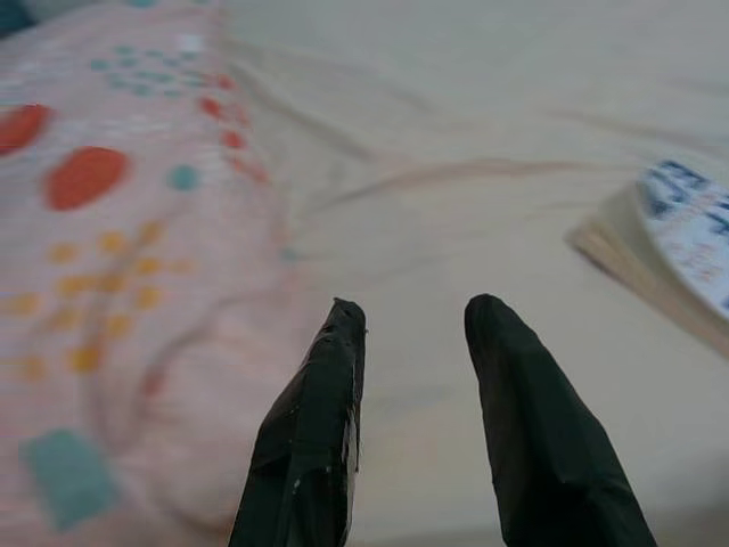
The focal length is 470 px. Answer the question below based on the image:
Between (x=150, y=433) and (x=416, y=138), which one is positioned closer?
(x=150, y=433)

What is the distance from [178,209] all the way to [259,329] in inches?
4.17

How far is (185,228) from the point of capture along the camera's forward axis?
0.992 ft

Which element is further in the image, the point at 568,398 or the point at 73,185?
the point at 73,185

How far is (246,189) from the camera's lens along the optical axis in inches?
14.44

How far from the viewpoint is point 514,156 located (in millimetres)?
495

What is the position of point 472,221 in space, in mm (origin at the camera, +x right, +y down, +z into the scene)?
(100, -54, 454)

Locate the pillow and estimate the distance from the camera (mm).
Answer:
[103,251], 279 mm

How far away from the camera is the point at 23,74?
421 mm

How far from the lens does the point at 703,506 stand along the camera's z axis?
31.6 cm

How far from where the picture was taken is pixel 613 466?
63 mm

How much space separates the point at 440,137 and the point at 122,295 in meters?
0.379

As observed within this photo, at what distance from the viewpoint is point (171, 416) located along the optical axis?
0.784 ft

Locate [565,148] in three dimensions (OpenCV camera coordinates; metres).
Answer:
(0.209, -0.138, 0.495)

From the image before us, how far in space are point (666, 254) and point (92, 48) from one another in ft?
1.770

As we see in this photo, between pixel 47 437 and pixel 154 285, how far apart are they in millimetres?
91

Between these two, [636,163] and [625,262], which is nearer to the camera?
[625,262]

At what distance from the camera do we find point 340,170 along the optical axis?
1.670ft
